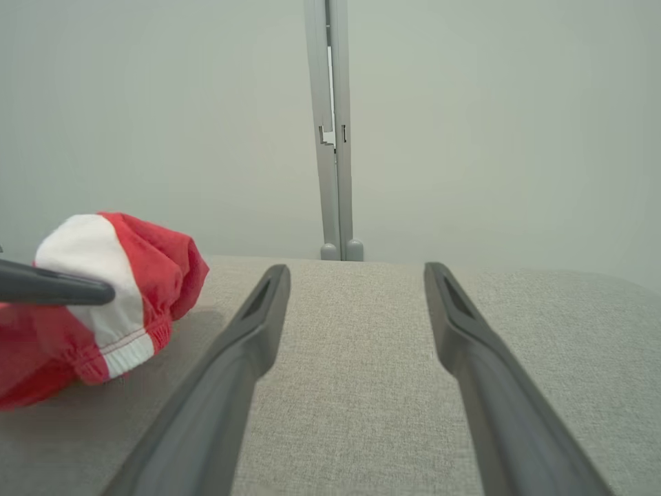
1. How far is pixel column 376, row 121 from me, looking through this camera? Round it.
Its depth is about 66 cm.
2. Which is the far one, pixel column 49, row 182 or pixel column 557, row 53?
Pixel column 49, row 182, I'd say.
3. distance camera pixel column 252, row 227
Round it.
Around 79 cm.
